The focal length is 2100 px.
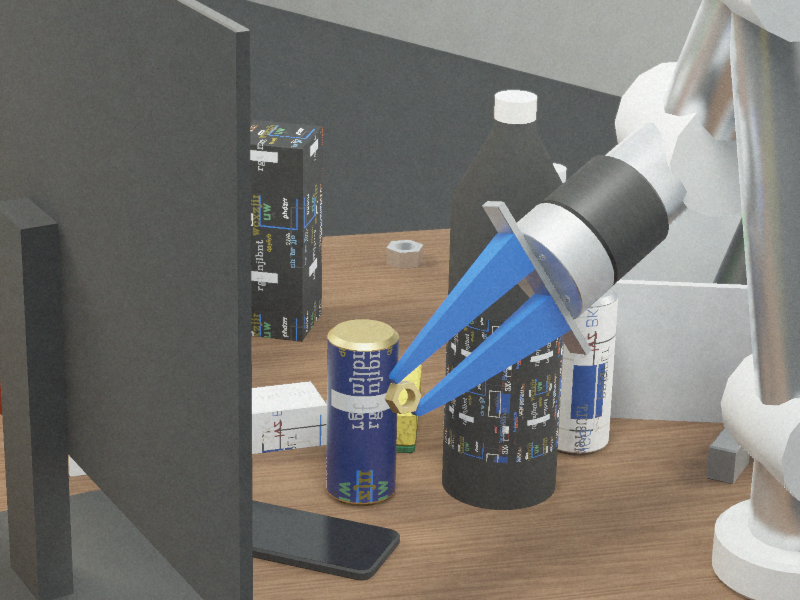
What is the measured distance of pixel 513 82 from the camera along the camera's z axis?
4.819 metres

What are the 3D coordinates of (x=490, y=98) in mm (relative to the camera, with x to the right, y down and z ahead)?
(202, -450, 4698)

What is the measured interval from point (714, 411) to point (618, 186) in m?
0.395

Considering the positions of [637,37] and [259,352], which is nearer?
[259,352]

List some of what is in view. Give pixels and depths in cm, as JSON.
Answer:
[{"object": "can", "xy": [360, 412], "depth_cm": 155.1}, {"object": "bottle", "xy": [526, 396], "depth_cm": 155.2}]

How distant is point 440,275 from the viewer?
79.71 inches

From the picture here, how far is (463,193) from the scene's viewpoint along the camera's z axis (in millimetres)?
1519

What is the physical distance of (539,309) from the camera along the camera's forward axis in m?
1.389

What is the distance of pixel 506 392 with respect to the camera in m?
1.547

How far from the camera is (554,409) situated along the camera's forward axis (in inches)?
62.08

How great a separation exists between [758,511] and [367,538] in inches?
11.03

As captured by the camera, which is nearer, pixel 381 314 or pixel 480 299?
pixel 480 299

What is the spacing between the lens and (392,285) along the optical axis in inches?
78.67

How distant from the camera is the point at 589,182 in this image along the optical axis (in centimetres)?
139.7

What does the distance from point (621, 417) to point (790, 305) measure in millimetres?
370

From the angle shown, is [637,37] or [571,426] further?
[637,37]

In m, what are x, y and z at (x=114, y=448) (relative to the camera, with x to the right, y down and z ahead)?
(-0.179, 0.093, 1.320)

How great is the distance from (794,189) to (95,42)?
1.495 feet
